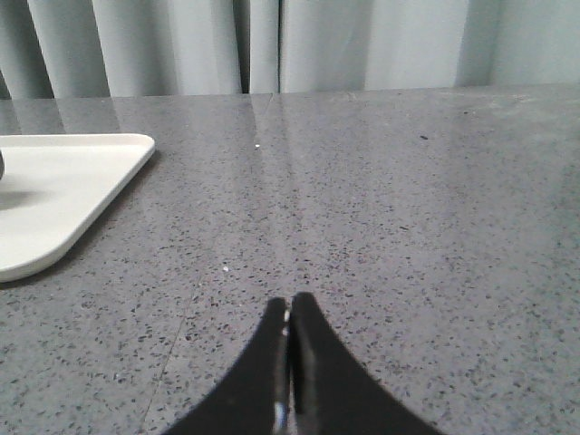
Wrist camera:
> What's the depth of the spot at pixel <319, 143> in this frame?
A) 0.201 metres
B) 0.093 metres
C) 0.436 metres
C) 0.436 metres
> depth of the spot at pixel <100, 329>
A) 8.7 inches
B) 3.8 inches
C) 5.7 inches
A) 8.7 inches
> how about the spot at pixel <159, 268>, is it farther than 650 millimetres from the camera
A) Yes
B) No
B) No
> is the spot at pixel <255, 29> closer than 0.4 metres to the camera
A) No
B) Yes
A) No
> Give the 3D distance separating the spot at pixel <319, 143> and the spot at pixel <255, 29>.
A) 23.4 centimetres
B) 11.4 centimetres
A) 23.4 centimetres
